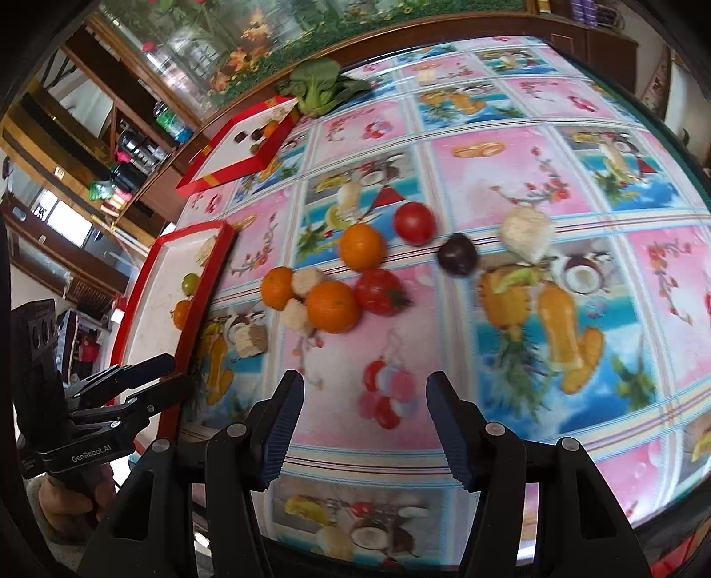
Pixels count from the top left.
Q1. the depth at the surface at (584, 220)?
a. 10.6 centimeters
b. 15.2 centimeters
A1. b

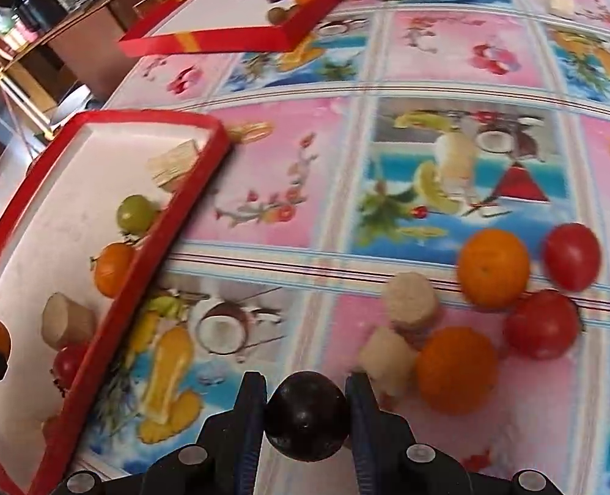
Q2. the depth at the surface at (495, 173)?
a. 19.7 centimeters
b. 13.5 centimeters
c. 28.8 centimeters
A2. a

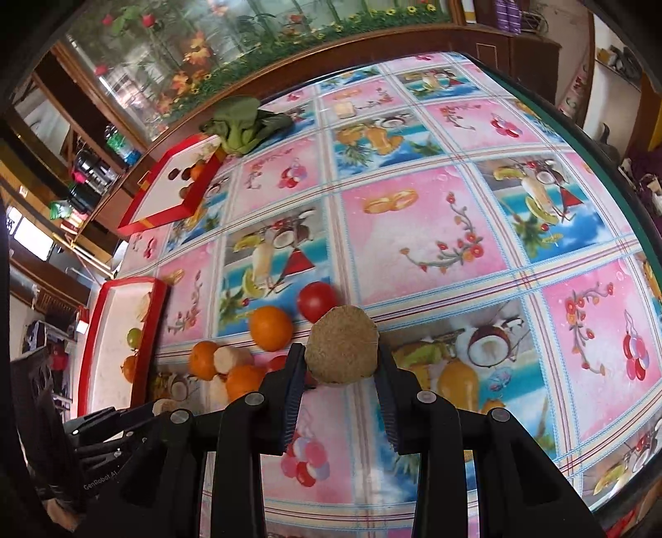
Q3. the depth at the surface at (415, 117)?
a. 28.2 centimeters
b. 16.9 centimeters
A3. a

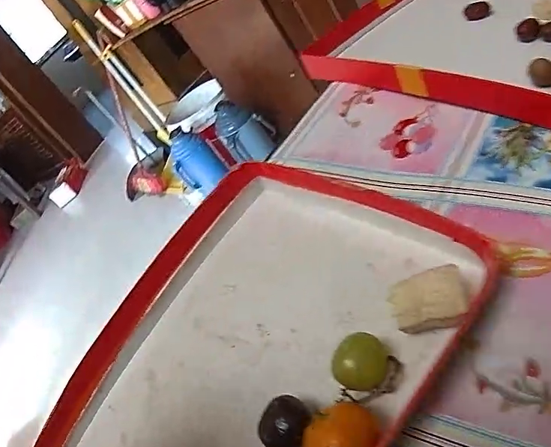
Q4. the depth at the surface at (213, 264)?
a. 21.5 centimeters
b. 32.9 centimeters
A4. b

